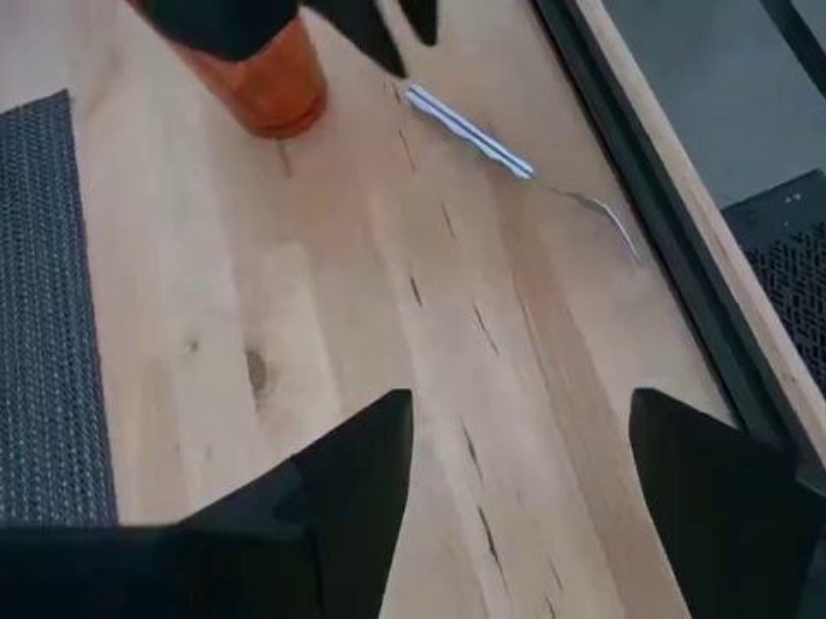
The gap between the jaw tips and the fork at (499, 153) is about 249 millimetres.
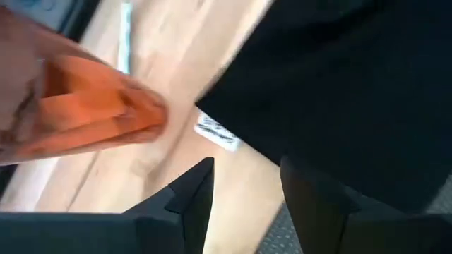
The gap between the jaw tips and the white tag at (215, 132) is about 146 millimetres.
